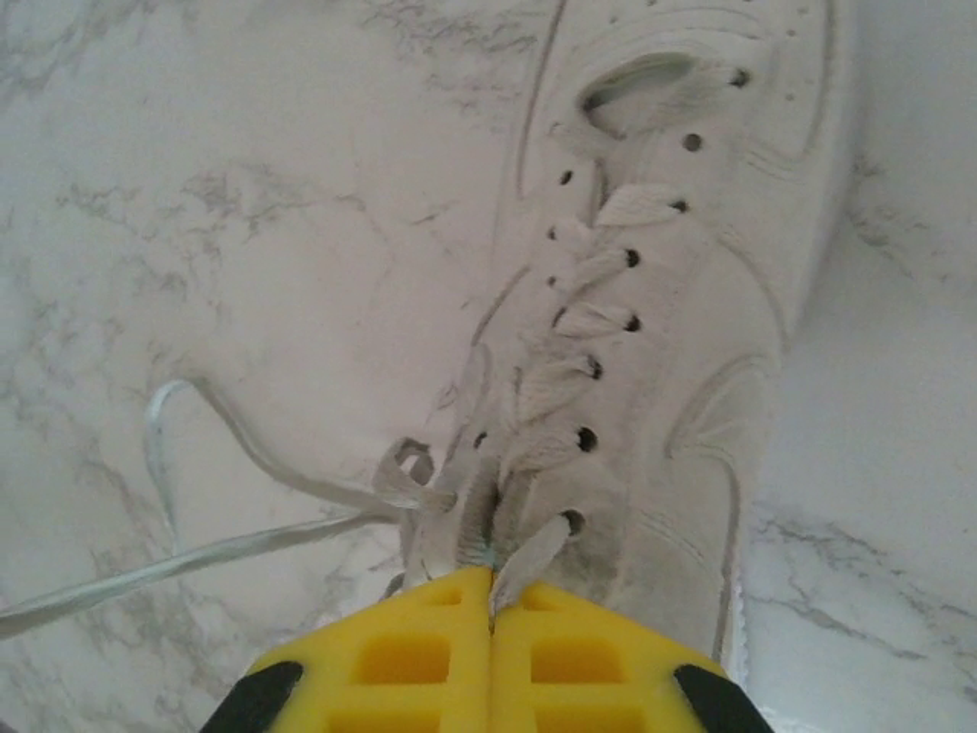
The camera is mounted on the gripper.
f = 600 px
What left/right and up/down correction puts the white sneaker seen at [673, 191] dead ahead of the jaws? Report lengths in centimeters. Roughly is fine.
4 cm to the right, then 5 cm up
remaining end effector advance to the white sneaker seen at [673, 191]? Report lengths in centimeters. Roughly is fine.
6 cm
